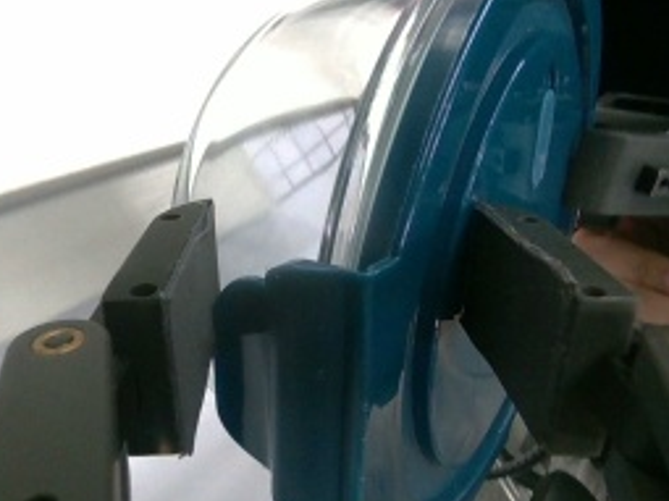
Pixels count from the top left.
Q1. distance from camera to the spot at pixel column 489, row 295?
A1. ~104 mm

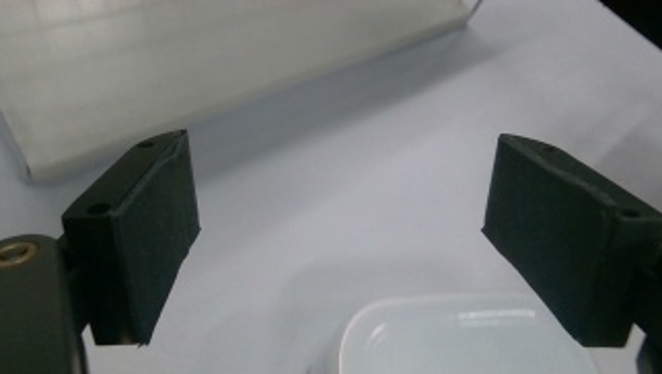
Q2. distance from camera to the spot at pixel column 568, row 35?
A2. ~492 mm

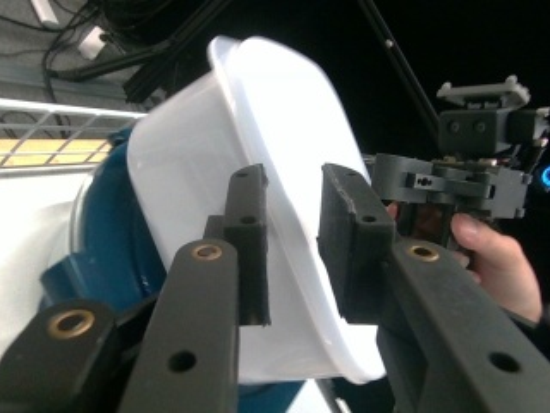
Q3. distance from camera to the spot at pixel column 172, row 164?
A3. ~155 mm

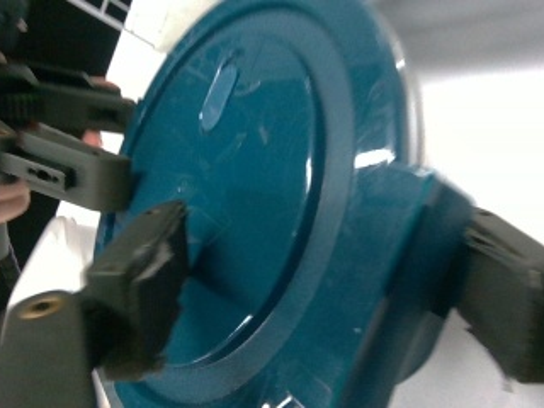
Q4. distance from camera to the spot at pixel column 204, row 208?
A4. ~97 mm

